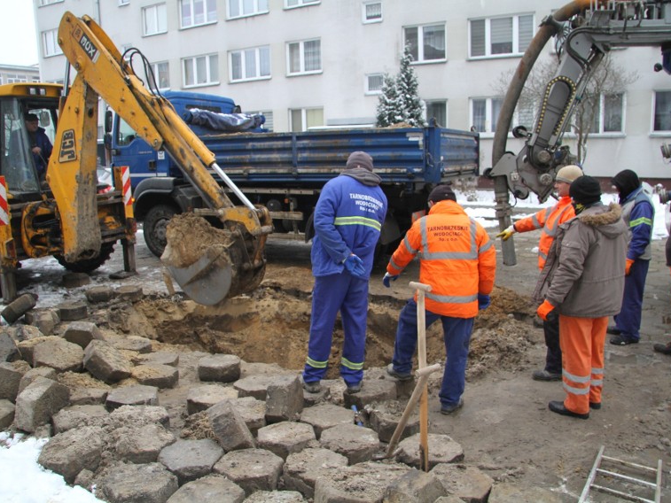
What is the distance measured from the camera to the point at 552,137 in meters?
7.14

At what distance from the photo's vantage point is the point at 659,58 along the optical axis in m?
17.1

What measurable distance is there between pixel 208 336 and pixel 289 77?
662 inches

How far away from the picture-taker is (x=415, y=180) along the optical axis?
7.95 meters

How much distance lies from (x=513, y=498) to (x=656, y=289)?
557cm

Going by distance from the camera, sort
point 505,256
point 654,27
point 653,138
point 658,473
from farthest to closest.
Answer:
point 653,138 → point 505,256 → point 654,27 → point 658,473

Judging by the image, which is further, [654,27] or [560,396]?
[654,27]

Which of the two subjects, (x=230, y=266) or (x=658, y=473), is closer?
(x=658, y=473)

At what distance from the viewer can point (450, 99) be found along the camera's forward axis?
19.7 metres

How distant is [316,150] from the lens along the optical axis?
8.72 m

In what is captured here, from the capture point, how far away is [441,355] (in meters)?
6.16

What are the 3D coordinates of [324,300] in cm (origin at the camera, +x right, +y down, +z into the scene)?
(-8, 37, 444)

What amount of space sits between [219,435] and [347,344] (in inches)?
51.7

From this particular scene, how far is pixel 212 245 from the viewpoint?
18.0 ft

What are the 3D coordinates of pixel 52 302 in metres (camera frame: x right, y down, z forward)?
(-3.53, 0.64, 7.34)

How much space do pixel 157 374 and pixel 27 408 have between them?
1.11m

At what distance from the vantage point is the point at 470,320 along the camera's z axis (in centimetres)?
436

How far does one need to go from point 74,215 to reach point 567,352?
5784mm

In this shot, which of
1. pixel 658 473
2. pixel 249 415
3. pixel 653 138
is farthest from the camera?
pixel 653 138

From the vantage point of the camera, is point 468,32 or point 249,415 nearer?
point 249,415

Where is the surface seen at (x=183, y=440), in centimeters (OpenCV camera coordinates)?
(-98, 122, 378)

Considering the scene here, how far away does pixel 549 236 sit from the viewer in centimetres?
495

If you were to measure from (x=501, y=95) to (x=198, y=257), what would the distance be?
15689 millimetres
